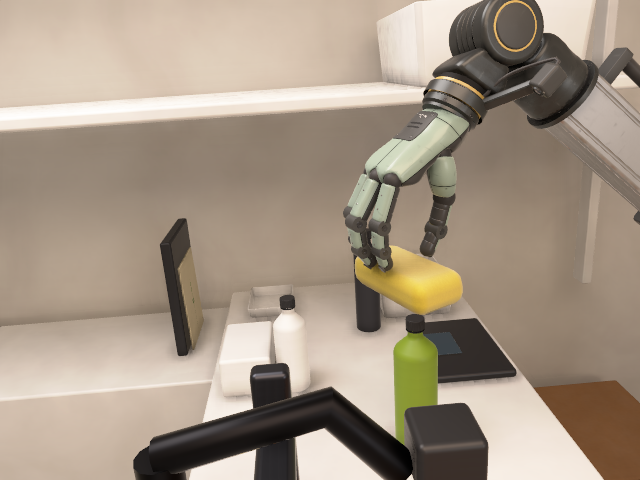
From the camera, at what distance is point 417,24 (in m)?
1.04

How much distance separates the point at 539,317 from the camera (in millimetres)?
1891

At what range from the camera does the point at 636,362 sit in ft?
6.47

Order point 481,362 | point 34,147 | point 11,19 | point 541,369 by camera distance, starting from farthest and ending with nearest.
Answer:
point 541,369
point 34,147
point 11,19
point 481,362

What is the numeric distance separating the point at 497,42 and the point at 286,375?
0.40 meters

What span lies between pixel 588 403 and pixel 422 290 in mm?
1590

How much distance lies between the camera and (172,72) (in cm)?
157.3

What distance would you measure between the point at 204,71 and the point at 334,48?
1.266 ft

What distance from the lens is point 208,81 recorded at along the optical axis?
1.59 meters

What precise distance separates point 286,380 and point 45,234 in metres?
1.38

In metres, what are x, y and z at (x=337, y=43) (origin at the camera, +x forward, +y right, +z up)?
(1.576, 0.051, 0.573)

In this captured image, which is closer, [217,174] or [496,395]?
[496,395]

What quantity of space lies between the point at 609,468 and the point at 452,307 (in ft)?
2.05

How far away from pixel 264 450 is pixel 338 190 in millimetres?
1185

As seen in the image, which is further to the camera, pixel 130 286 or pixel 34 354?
pixel 130 286

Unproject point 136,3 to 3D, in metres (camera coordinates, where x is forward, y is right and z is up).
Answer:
(1.512, -0.514, 0.662)

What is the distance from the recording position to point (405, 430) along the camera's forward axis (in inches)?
22.17

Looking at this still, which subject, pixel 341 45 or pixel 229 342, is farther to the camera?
pixel 341 45

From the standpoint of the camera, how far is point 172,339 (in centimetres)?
154.1

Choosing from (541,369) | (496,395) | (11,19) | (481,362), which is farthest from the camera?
(541,369)

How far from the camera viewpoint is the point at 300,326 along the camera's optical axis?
1.12 m

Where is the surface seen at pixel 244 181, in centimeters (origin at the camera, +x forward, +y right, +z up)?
(168.2, -23.5, 18.2)

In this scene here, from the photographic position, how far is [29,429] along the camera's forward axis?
1.33 metres
